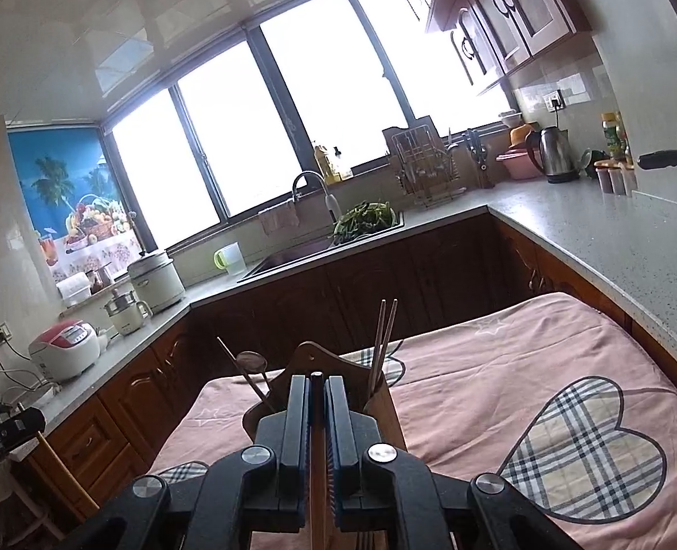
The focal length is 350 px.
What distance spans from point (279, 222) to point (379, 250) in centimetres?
79.4

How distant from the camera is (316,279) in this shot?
4.831 ft

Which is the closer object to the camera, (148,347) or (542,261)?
(542,261)

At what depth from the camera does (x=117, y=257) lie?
2041mm

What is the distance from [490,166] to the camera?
5.182 ft

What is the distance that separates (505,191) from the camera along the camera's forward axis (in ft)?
4.530

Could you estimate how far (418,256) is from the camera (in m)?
1.373

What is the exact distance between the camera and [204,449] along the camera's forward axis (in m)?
0.521

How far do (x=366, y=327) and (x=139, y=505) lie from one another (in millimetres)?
1479

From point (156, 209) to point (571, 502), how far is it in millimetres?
2696

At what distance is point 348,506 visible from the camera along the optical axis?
0.207ft

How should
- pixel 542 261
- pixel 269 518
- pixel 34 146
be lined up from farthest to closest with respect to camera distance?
pixel 34 146, pixel 542 261, pixel 269 518

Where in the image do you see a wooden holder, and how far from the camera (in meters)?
(305,360), 0.364 meters

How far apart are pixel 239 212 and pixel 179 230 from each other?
52.3cm

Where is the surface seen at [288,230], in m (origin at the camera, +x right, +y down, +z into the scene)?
(-0.284, -0.256, 1.985)

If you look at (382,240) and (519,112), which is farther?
(519,112)

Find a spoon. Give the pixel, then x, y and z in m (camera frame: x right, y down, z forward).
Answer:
[249,361], at (-0.099, 0.096, 0.379)

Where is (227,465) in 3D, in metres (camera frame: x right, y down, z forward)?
(-0.024, 0.043, 0.069)

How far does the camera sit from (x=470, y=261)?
1332 millimetres
